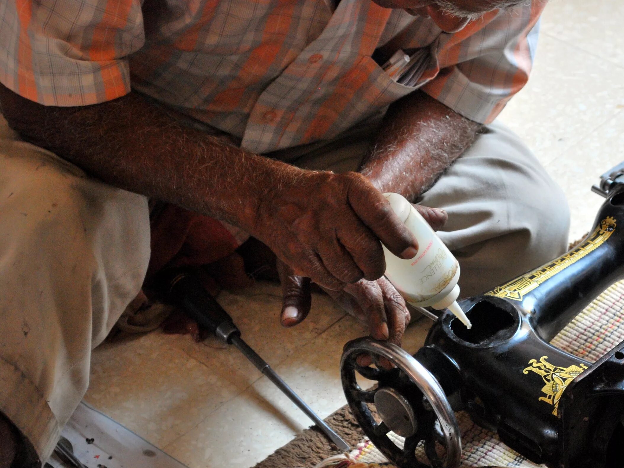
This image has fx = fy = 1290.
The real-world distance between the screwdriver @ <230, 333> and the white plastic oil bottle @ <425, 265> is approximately 36.1 cm.
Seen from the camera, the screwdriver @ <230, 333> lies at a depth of 127.6 cm.
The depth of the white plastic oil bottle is 98.0 cm.
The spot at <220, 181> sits 107.7 cm from the camera.
